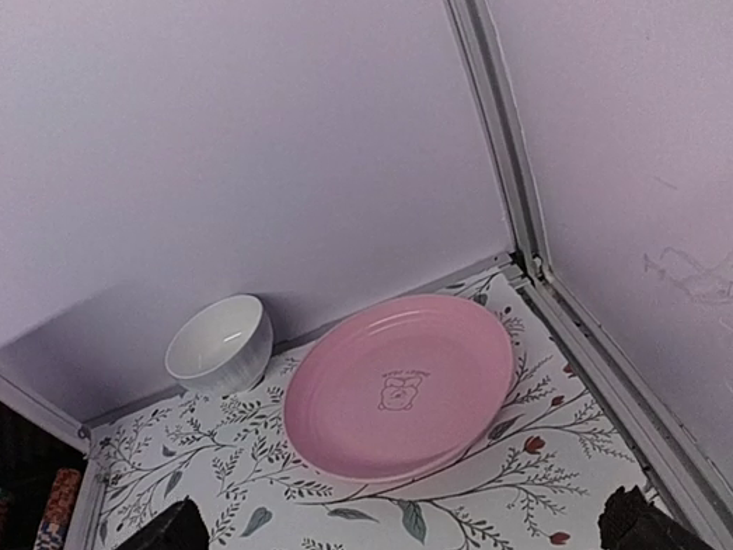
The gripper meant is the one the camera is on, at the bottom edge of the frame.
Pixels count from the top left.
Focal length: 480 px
How far in front of the tool tip does the white bowl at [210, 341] sit along the gripper's pointing direction, ignoring sideways offset, in meters?
Something like 0.358 metres.

right of the claw: the white bowl? True or false?
False.

